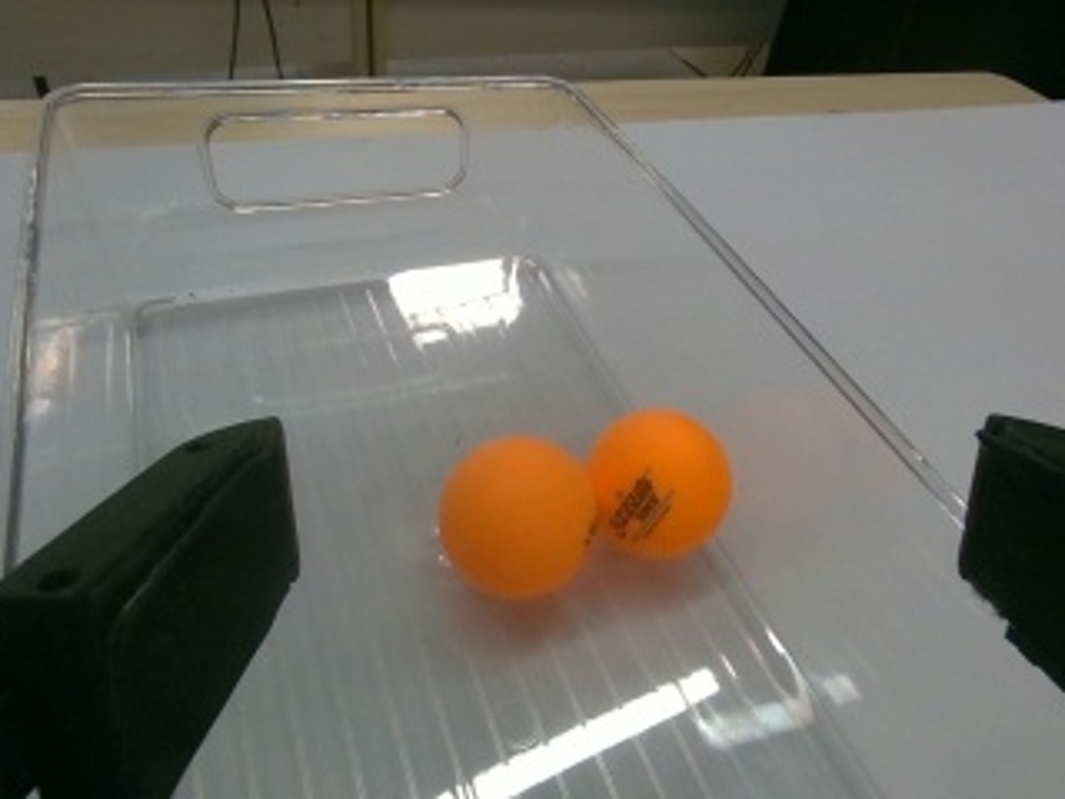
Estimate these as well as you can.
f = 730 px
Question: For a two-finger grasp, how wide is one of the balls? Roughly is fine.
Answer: 4 cm

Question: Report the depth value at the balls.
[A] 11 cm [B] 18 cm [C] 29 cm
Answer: B

